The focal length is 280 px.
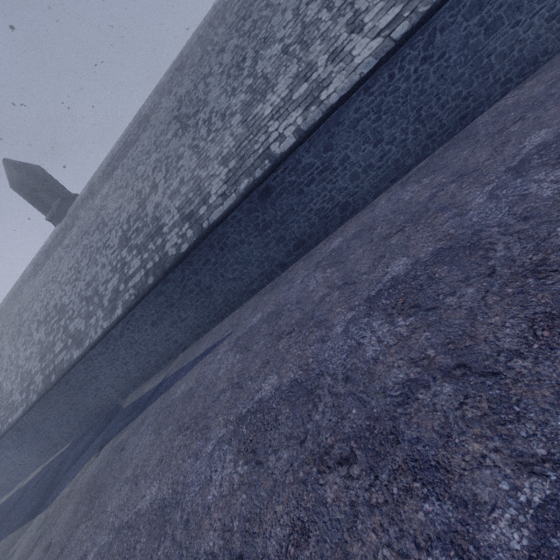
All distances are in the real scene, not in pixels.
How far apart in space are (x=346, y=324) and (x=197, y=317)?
7.58 metres

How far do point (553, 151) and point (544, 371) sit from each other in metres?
3.99

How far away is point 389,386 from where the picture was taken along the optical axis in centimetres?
348

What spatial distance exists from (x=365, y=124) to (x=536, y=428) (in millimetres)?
7866

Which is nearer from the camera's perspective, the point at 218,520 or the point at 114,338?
the point at 218,520

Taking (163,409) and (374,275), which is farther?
(163,409)

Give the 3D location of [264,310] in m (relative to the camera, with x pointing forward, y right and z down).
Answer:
(8.60, -0.47, 0.93)

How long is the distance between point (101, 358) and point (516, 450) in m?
14.4

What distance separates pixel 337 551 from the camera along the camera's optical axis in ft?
8.54

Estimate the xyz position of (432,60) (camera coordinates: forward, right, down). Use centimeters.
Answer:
(711, 387, -556)

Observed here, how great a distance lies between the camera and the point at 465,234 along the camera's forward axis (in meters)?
4.51

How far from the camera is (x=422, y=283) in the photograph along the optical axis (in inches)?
174

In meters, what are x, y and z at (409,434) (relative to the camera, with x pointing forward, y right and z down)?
(2.90, 1.34, 1.60)

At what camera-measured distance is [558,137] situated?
4594 mm

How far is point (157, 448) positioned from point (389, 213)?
830 cm

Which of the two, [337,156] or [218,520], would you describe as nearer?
[218,520]

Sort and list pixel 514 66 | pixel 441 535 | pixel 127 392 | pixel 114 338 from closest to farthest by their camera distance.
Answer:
pixel 441 535
pixel 514 66
pixel 114 338
pixel 127 392

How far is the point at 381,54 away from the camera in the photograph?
697 cm

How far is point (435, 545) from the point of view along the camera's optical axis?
2.16m

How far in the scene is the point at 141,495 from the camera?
19.2 ft

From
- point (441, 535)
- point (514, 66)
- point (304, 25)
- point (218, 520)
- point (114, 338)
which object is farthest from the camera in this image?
point (114, 338)

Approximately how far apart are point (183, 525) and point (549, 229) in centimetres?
659

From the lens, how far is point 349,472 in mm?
3062
